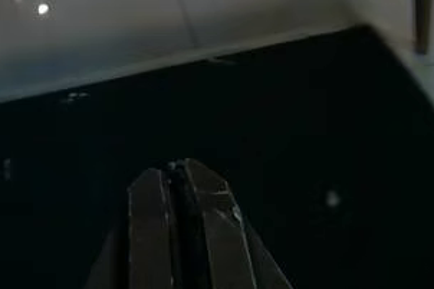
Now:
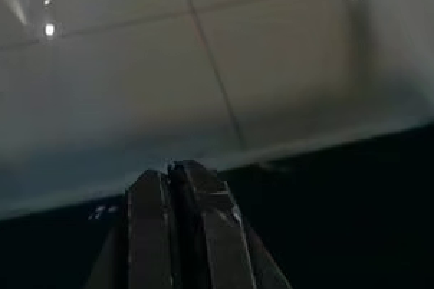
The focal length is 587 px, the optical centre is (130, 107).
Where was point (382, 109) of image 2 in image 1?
[317, 17]
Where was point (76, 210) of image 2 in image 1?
[54, 95]
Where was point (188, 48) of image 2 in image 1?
out of view
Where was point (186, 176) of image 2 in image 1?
on the gripper
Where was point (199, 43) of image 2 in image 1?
out of view
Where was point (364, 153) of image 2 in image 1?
[298, 49]
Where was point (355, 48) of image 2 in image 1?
out of view
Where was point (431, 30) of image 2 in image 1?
out of view
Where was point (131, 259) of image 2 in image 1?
on the gripper
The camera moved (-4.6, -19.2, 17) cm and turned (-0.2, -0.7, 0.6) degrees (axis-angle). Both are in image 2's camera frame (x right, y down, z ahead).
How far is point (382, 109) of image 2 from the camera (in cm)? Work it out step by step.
Match in image 1: (317, 17)
Lens distortion: small
Corrected for the turn = (317, 17) rotated by (0.2, 0.7, -0.6) degrees = (324, 13)
Shift in y = 13 − 109 = -96 px
Pixels from centre = 13 − 107 = -94 px
Depth = (focal length × move down − pixels from centre × move ahead) / shift = (587 × (-19.2) − (-94) × 17) / (-96) = (-11270.4 − (-1598)) / (-96) = -9672.4 / (-96) = 100.8 cm
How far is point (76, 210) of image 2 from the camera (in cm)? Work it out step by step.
Match in image 1: (54, 95)
Lens distortion: small
Corrected for the turn = (54, 95) rotated by (0.2, 0.7, -0.6) degrees = (61, 94)
Shift in y = 94 − 210 = -116 px
Pixels from centre = 94 − 107 = -13 px
Depth = (focal length × move down − pixels from centre × move ahead) / shift = (587 × (-19.2) − (-13) × 17) / (-116) = (-11270.4 − (-221)) / (-116) = -11049.4 / (-116) = 95.3 cm
